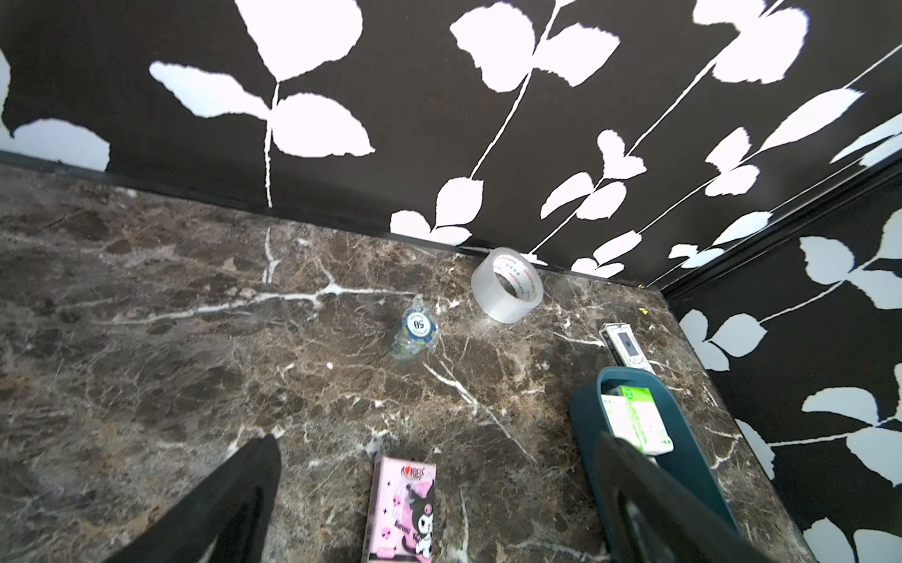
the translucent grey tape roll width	0.09 m.
